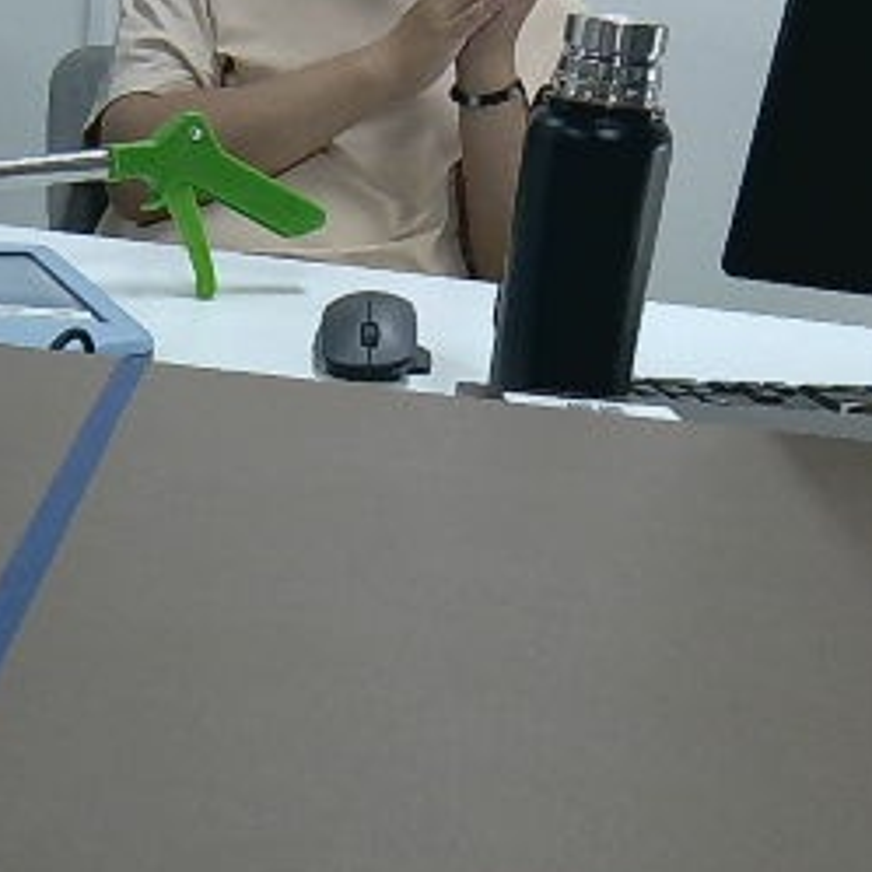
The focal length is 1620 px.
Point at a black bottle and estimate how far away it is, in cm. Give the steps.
Location: (593, 176)
Edges: (518, 196), (657, 218)
Size in pixels = sqrt((657 - 518)**2 + (218 - 196)**2) = 141 px
Real size ~ 6.5 cm
Depth = focal length * real size / size in pixels = 1620 * 6.5 / 141 = 74.7 cm
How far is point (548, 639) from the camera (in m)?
0.407
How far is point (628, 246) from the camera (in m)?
0.750
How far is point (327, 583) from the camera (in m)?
0.422
